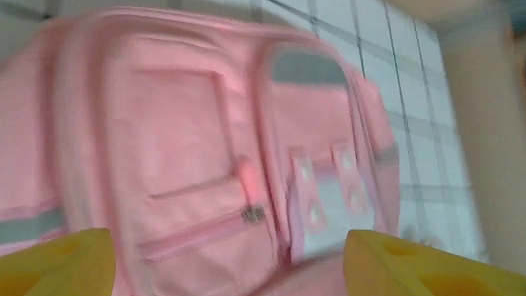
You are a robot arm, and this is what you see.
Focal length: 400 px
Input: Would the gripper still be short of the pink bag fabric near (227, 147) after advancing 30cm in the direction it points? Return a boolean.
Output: false
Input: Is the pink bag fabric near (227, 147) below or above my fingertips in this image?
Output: above
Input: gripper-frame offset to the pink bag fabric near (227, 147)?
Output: right 0.1cm, down 6.8cm, forward 15.2cm
